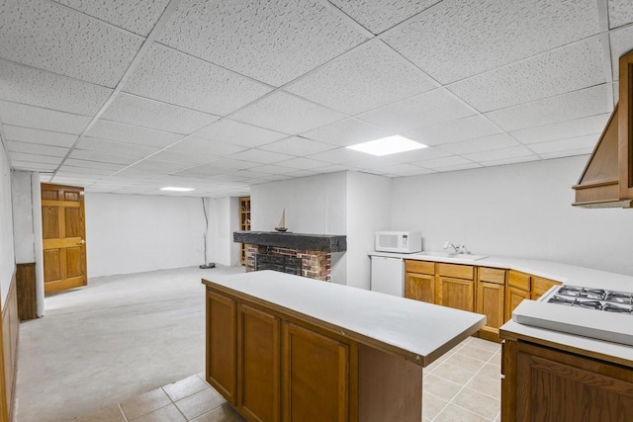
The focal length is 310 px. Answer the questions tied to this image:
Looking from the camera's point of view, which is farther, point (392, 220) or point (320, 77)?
point (392, 220)

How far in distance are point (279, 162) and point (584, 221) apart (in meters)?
3.63

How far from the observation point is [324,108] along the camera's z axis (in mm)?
2008

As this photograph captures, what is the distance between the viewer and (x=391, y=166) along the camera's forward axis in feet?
13.7

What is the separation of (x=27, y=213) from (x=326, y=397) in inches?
212

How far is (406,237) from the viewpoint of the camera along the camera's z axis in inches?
176

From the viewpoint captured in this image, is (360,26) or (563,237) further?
(563,237)

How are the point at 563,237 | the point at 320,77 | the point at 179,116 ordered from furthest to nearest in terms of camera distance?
1. the point at 563,237
2. the point at 179,116
3. the point at 320,77

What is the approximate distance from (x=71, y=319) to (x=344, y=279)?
4.04m

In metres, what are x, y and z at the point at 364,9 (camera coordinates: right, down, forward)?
(0.16, -0.69, 1.06)

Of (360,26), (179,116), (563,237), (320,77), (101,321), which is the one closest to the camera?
(360,26)

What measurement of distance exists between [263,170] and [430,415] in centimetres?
338

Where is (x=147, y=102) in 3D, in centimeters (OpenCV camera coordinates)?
(-103, -66, 187)

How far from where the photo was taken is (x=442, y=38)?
4.04ft

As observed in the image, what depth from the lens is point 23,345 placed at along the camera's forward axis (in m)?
3.61

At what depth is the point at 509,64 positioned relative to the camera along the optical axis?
4.76 ft

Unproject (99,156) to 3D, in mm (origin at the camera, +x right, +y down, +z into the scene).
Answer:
(-2430, -609, 3445)

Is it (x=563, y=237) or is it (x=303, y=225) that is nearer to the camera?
(x=563, y=237)

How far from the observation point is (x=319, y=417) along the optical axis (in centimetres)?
162

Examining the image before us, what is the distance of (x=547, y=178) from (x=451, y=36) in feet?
11.4

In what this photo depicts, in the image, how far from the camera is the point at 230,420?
2.25 m

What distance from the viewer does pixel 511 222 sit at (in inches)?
161

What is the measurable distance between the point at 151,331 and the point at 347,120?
3726mm
